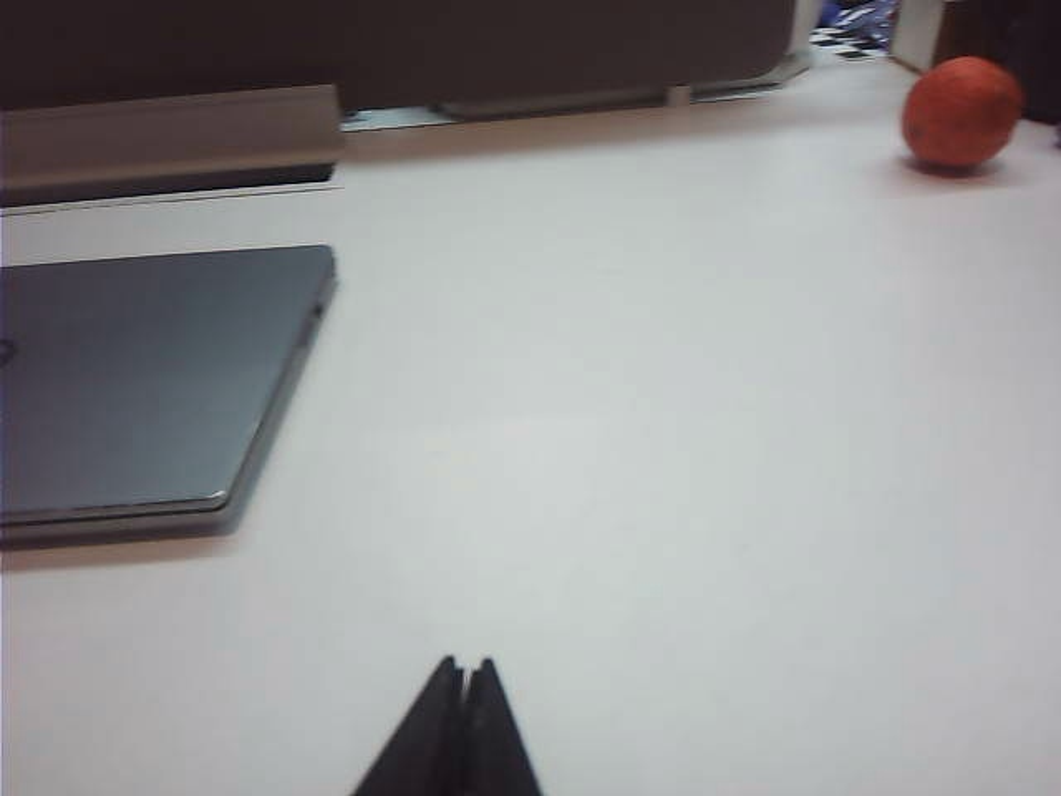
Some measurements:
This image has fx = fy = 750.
**Question:** Measure the width of the red-orange ball from the image. (Unit: mm) No need to be exact. Just the number.
**Answer:** 74

